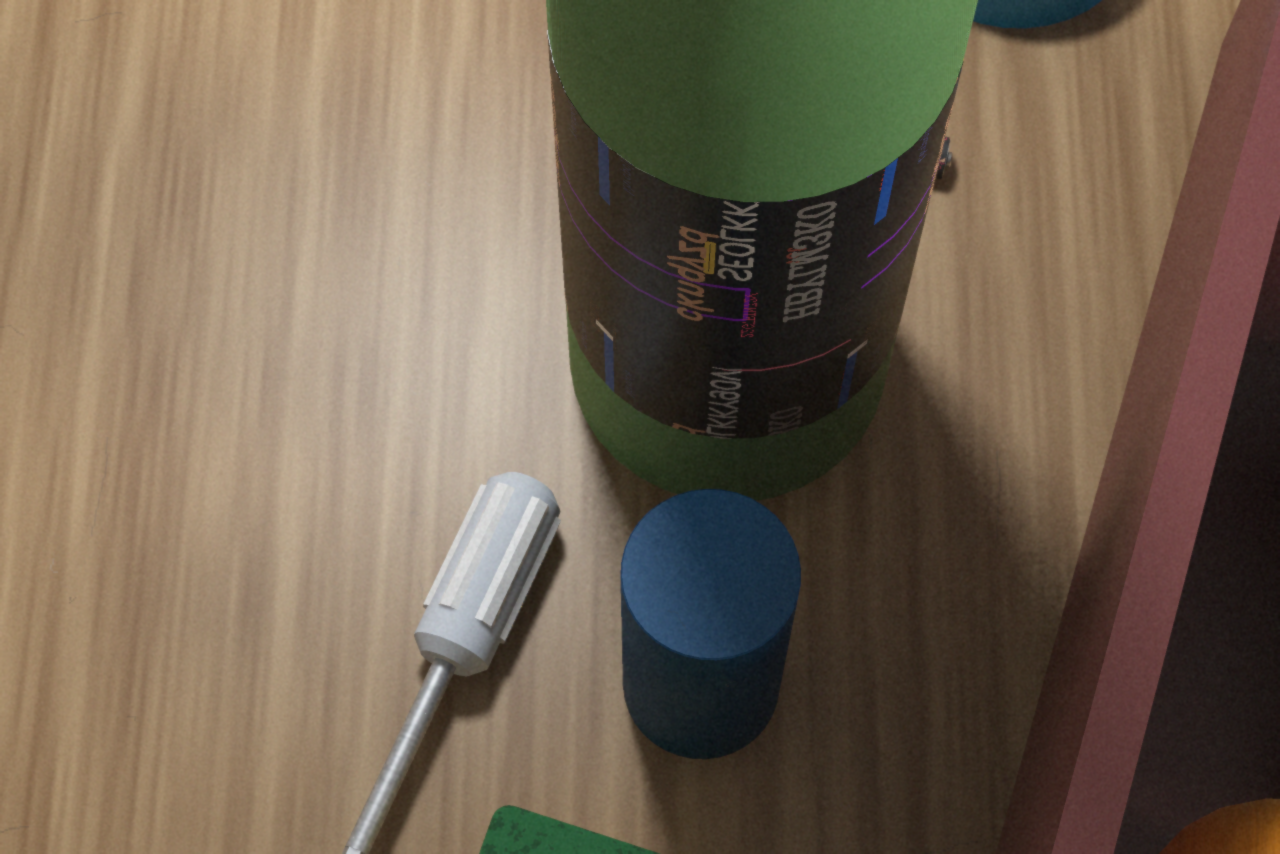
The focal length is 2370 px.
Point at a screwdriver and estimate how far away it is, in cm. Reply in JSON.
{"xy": [467, 615], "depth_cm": 52.4}
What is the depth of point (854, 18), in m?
0.37
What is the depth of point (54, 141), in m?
0.59
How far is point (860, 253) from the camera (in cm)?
44.7
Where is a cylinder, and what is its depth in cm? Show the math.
Pixel: (706, 621)
Endpoints: (621, 624), (792, 624)
Size in the image = 792 - 621 = 171 px
Real size ≈ 3.5 cm
Distance = focal length · real size / size in the image = 2370 · 3.5 / 171 = 48.5 cm
